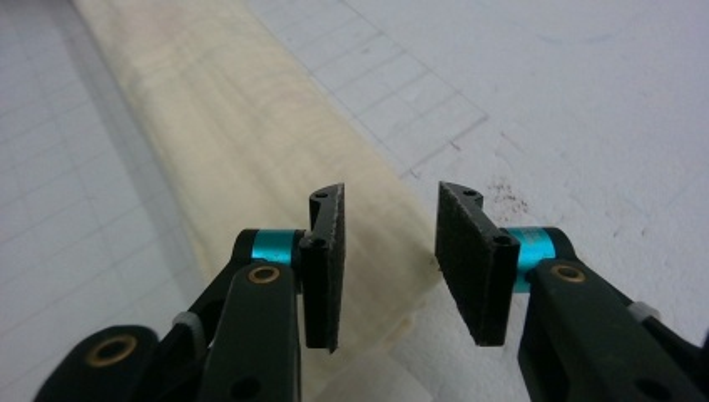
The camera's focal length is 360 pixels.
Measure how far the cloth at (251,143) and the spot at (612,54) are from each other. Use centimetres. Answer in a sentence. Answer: A straight line from the cloth at (251,143) to the spot at (612,54) would be 18.3 centimetres long.
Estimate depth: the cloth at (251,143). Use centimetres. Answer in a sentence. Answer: The distance from the camera to the cloth at (251,143) is 16.2 centimetres.
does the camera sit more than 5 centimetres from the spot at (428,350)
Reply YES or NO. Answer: YES
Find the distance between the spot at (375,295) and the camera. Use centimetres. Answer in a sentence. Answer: In camera coordinates, the spot at (375,295) has a depth of 11.6 centimetres.
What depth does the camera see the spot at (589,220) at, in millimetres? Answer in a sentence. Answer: The range from the camera to the spot at (589,220) is 139 millimetres.
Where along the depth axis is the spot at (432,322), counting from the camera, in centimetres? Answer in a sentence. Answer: From the viewpoint of this photo, the spot at (432,322) is 12.6 centimetres away.
